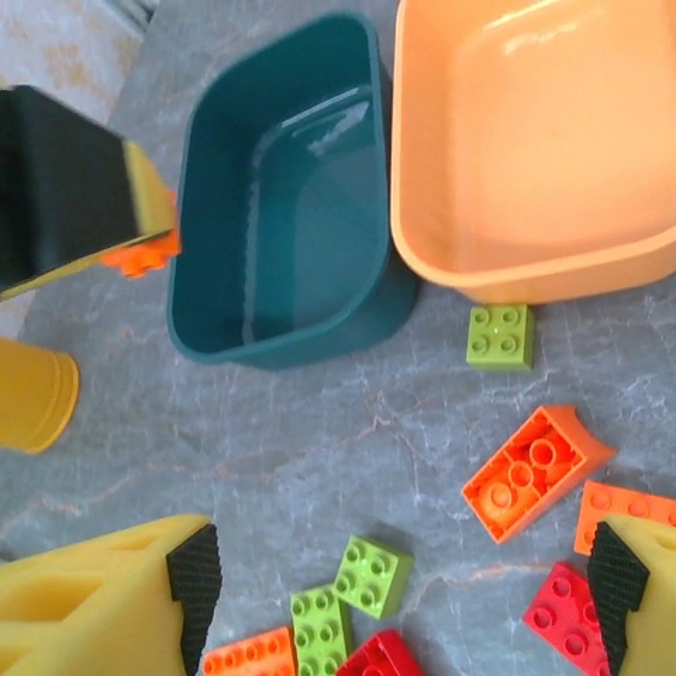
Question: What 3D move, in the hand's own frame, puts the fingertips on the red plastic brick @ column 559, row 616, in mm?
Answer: It's 69 millimetres to the right, 145 millimetres down and 94 millimetres forward in the gripper's frame.

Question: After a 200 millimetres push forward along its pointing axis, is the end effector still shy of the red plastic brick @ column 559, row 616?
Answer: no

